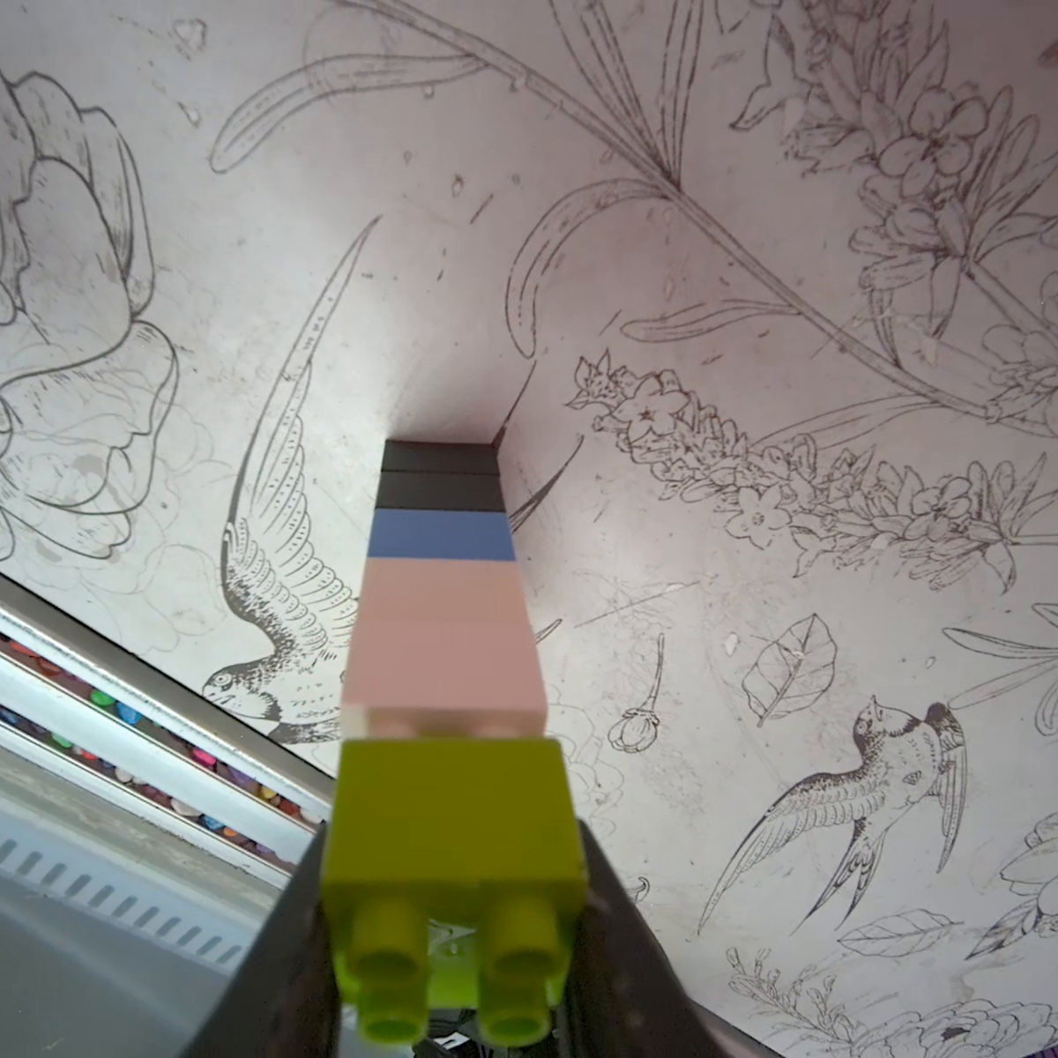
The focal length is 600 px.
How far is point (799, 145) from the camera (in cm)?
14.0
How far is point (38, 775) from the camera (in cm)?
22.5
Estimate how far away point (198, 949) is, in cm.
28.2
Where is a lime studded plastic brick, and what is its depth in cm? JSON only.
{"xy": [457, 879], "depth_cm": 6.0}
